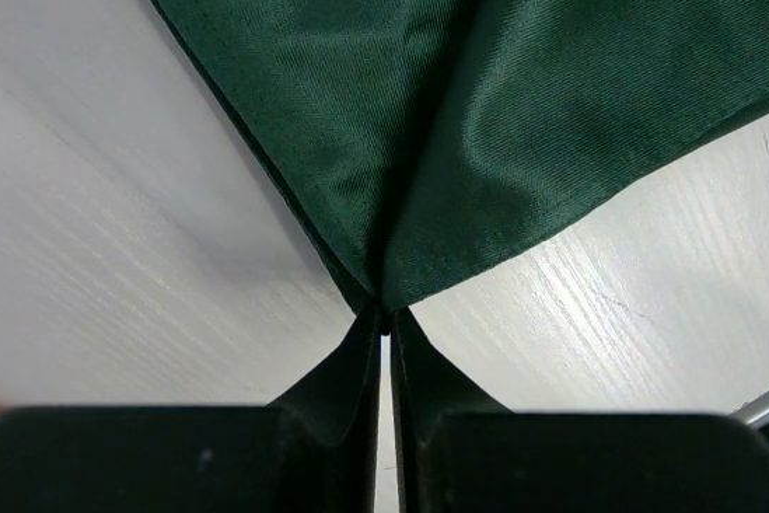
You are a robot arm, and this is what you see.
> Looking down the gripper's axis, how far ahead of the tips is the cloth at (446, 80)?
0.036 m ahead.
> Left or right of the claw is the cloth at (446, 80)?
Pretty sure it's right.
